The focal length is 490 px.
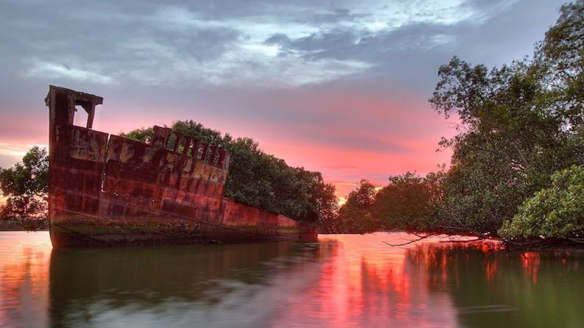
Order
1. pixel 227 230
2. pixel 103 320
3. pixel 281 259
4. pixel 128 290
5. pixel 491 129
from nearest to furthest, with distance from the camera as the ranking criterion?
pixel 103 320 < pixel 128 290 < pixel 281 259 < pixel 491 129 < pixel 227 230

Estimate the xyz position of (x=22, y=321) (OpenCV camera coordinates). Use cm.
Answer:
(-432, 253, 787)

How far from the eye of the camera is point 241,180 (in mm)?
42835

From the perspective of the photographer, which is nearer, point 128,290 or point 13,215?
point 128,290

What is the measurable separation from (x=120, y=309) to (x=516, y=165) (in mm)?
24650

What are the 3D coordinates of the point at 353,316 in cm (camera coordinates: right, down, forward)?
(104, 257, 830)

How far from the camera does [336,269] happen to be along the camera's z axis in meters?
17.7

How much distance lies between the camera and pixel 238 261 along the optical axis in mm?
20419

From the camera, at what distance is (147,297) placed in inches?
408

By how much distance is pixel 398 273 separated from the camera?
638 inches

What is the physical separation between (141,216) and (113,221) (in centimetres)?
163

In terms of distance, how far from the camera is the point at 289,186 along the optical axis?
167 ft

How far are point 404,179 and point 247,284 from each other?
2483cm

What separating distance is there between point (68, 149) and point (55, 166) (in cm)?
101

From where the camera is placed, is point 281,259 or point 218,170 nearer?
point 281,259

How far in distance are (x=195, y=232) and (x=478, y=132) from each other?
18.0 m

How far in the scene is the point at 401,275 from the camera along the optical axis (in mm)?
15493

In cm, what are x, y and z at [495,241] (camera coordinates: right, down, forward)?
(1835, 702, 4475)

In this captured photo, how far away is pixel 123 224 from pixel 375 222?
66.1 ft

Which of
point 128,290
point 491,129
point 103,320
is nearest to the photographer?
point 103,320

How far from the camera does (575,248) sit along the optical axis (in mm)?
25092

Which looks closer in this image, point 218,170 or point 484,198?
point 484,198

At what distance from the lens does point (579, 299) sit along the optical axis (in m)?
10.3
